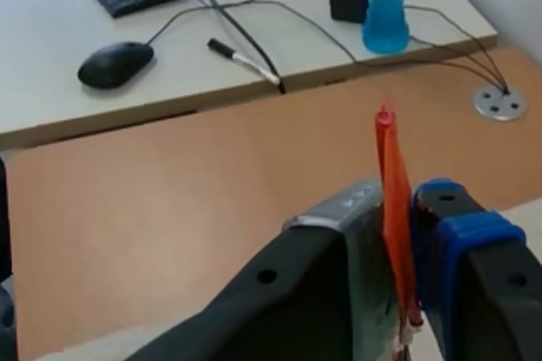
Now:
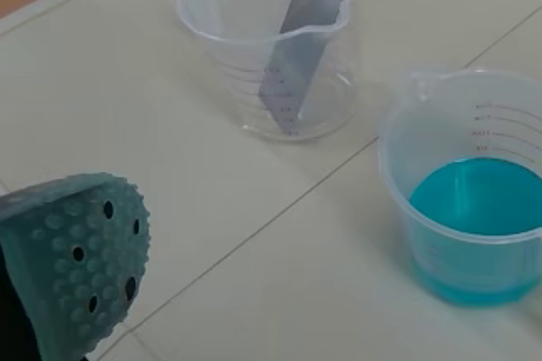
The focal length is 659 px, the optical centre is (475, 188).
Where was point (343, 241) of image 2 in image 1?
out of view
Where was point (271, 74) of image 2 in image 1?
out of view
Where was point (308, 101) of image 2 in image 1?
out of view
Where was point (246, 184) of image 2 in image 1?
out of view
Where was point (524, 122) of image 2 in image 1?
out of view
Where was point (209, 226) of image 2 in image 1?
out of view
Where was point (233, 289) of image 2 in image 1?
out of view
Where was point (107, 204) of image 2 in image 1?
on the gripper
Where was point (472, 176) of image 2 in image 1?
out of view
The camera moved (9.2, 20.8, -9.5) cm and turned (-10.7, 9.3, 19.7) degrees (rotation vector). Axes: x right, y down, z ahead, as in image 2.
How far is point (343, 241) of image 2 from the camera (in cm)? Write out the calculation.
Match in image 1: out of view, so can't triangulate
Depth: about 34.9 cm
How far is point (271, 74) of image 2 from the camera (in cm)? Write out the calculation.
Match in image 1: out of view, so can't triangulate
Depth: about 33.2 cm
